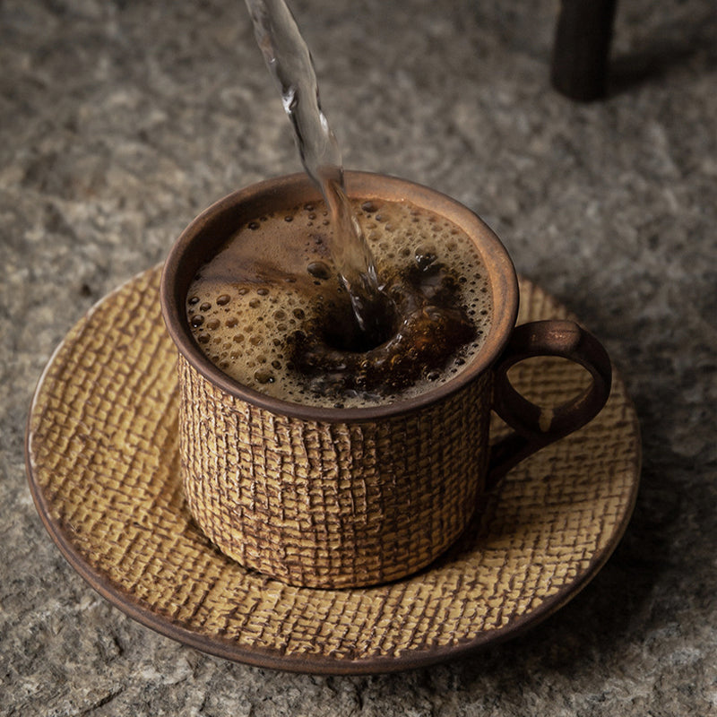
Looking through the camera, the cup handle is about 16.4 in away.
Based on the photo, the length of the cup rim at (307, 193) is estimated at 3.1 in.
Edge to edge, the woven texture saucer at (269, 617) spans 5.3 in.
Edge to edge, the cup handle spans 1.0 in.
